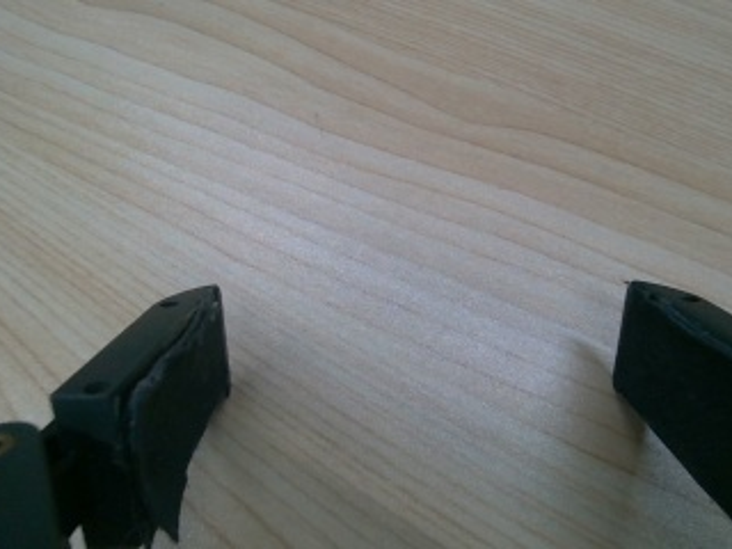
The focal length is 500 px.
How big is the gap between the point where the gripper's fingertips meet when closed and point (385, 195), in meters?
0.031

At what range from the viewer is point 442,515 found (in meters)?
0.093

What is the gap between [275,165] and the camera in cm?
13.2

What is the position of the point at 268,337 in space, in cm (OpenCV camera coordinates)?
(-2.1, 1.4, 11.0)

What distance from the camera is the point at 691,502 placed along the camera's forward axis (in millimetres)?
93

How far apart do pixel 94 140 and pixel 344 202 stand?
73 mm

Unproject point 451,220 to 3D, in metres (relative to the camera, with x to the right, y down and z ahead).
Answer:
(0.021, -0.013, 0.122)

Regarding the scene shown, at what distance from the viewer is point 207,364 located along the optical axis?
8.0cm

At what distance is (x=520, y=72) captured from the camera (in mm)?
147

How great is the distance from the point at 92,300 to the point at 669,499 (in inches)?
5.04

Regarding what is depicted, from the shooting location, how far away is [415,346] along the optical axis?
10.8cm

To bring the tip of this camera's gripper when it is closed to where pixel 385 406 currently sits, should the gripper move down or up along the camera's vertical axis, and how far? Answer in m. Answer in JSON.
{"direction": "down", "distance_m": 0.021}

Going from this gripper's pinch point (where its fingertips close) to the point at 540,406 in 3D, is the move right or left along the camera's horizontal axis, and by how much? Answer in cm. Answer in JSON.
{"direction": "right", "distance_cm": 2.4}

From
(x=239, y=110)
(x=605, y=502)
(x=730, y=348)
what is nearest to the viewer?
(x=730, y=348)

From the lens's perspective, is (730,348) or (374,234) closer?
(730,348)

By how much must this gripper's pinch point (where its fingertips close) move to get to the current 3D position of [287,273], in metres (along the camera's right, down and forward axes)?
(-0.031, -0.007, 0.005)

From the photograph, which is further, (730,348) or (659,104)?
(659,104)

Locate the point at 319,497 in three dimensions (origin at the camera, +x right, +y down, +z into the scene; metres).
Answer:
(-0.009, 0.042, 0.095)

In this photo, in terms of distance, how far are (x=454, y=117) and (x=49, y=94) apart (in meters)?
0.118

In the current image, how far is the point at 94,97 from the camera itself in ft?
0.481

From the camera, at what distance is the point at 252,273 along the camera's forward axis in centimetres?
11.7

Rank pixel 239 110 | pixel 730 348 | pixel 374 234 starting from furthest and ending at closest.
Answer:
1. pixel 239 110
2. pixel 374 234
3. pixel 730 348

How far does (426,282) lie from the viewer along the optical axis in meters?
0.115

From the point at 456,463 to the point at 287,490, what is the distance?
0.109ft

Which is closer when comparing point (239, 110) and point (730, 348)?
point (730, 348)

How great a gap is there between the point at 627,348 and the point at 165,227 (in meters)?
0.105
